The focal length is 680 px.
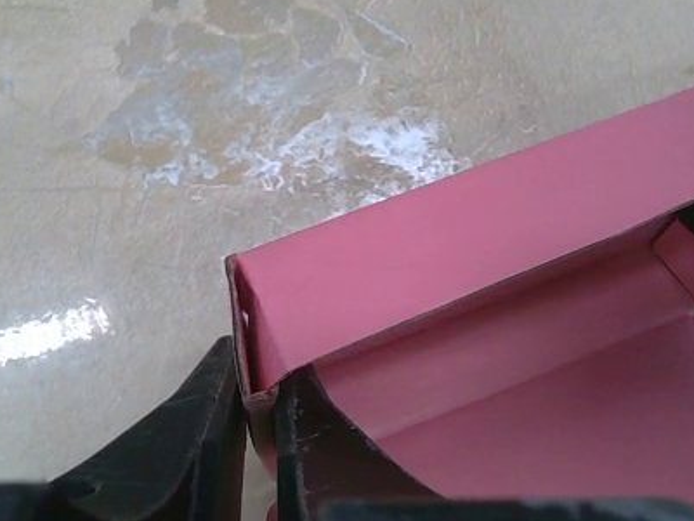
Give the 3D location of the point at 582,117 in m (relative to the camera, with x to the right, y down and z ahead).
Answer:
(0.072, -0.044, 0.211)

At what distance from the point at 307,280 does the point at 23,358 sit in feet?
0.37

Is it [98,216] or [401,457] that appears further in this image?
[98,216]

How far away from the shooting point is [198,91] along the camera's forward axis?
0.651ft

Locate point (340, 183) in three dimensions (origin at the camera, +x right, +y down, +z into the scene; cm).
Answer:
(-0.2, -2.3, 19.9)

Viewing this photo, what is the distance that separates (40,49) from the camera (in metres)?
0.20

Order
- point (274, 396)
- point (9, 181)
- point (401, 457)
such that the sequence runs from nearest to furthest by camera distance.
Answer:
point (401, 457), point (274, 396), point (9, 181)

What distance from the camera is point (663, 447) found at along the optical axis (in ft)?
0.61

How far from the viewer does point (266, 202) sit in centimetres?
19.6

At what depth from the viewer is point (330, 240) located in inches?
4.48

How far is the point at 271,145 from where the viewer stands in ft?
0.65

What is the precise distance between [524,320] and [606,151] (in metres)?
0.08

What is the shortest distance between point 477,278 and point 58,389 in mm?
127

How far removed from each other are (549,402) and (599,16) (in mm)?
121

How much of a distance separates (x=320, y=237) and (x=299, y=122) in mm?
95

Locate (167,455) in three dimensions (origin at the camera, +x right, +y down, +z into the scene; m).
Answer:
(-0.023, 0.025, 0.085)

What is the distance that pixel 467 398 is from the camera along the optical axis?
189 mm

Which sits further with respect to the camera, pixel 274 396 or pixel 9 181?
pixel 9 181

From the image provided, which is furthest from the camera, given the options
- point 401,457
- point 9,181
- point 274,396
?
point 9,181

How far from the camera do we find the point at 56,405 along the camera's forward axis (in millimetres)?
181

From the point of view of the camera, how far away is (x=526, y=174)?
4.77 inches

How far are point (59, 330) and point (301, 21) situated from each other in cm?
11.6
